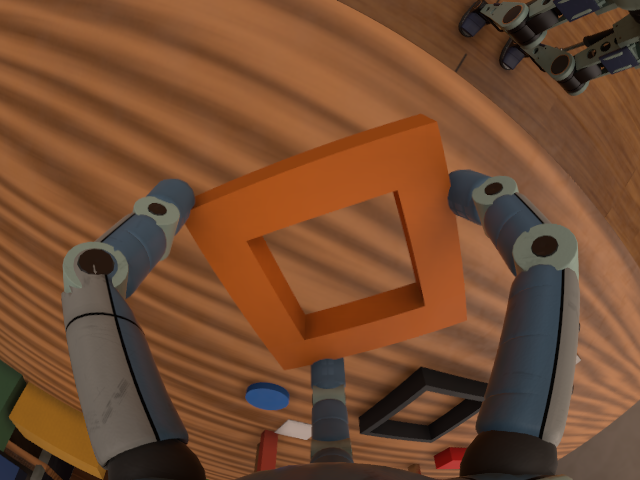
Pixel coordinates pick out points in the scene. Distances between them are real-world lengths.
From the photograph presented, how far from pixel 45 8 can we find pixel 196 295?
0.383m

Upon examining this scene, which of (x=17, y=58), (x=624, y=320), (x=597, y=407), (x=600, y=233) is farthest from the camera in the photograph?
(x=597, y=407)

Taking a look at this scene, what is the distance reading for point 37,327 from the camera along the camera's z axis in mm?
419

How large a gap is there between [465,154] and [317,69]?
0.156m

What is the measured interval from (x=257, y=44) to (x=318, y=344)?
230 millimetres

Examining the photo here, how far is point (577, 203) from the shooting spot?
0.965 ft

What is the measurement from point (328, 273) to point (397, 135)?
25.2cm

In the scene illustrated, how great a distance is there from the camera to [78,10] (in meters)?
0.187

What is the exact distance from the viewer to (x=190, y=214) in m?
0.115

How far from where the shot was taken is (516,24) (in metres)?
0.525

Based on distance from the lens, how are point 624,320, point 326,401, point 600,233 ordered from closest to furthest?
point 326,401
point 600,233
point 624,320

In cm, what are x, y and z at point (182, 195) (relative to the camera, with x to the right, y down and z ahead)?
(-5.0, -1.6, 10.8)

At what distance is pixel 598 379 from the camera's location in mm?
531

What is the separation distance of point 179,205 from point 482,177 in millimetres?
106

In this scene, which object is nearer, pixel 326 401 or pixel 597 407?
pixel 326 401

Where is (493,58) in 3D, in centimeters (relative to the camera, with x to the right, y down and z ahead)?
(63.5, -66.4, 91.4)

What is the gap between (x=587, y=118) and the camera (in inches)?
38.91

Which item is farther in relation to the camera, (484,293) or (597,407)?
(597,407)

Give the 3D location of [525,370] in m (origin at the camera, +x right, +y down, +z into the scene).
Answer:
(0.038, 0.024, 0.047)

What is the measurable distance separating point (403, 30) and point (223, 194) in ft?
3.561

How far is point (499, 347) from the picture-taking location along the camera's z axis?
0.190ft

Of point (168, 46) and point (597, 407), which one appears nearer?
point (168, 46)

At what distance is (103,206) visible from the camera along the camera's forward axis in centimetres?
29.8
